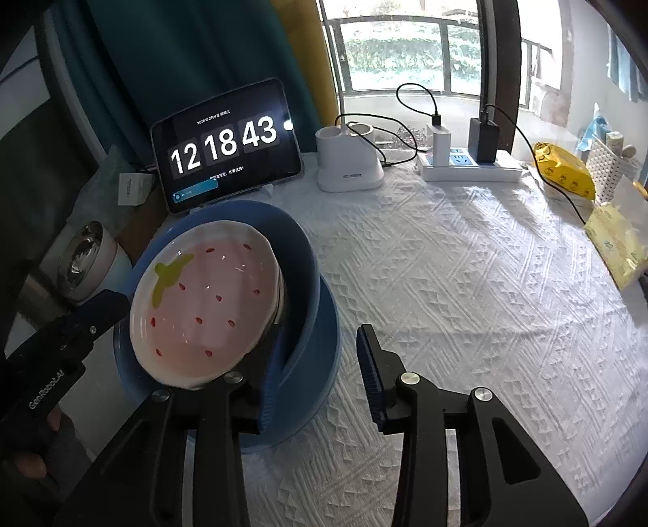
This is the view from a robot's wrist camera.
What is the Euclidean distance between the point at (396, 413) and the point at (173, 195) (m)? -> Best guess: 0.446m.
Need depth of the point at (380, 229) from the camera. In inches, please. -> 11.7in or so.
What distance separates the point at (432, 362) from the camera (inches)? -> I'd estimate 7.4in.
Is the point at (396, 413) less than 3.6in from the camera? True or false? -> true
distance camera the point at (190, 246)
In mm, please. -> About 181mm.
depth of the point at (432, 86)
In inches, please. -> Roughly 53.7in from the viewpoint.
